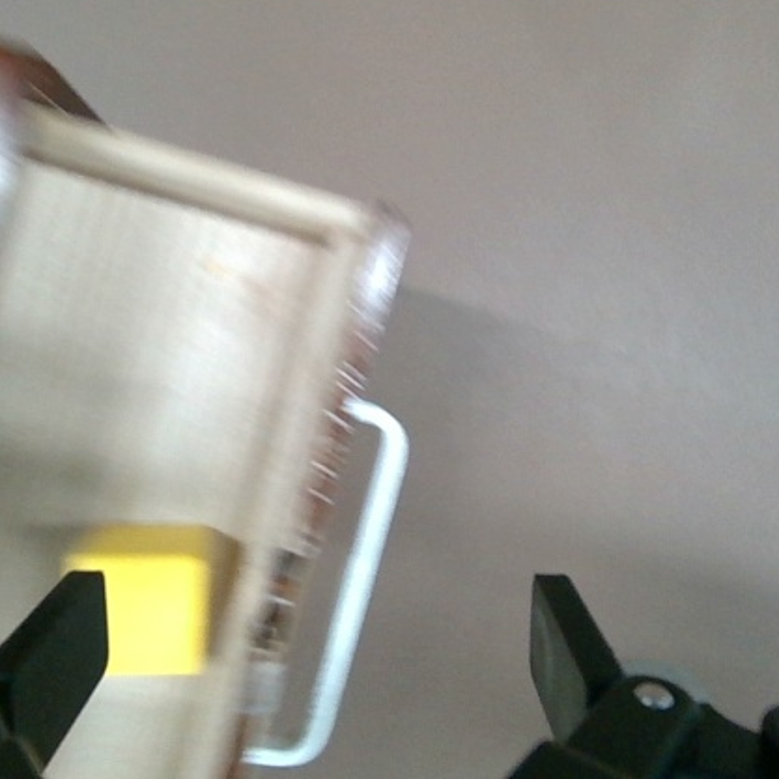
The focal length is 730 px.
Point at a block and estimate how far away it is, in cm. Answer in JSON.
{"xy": [144, 611], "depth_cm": 28.5}
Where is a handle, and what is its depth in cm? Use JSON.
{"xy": [368, 576], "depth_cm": 46.7}
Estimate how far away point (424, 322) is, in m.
0.473
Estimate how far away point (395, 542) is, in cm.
47.1
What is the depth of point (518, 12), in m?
0.478
